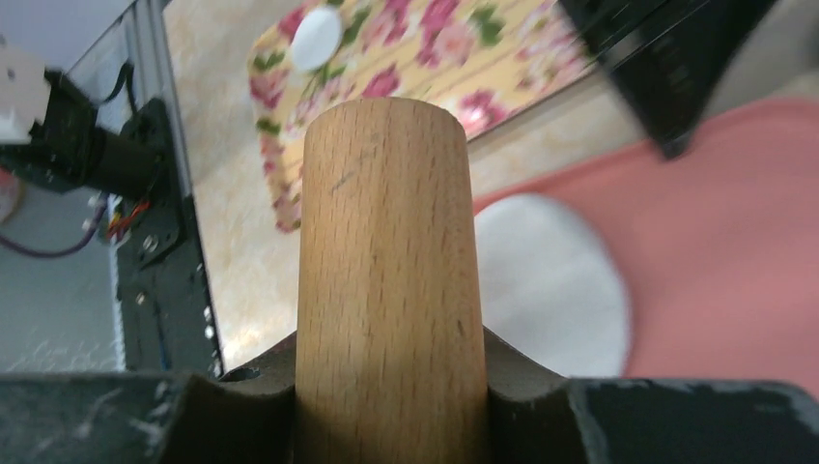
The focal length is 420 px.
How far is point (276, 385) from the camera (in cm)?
6.8
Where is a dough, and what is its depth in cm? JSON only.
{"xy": [552, 287], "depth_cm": 22.9}
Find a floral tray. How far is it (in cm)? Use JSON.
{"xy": [476, 57], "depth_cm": 29.1}
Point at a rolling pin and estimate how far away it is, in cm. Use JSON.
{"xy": [390, 362], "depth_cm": 6.5}
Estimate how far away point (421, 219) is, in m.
0.07
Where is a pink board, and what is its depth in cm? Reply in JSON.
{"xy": [703, 217], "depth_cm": 20.9}
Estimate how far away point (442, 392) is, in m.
0.07
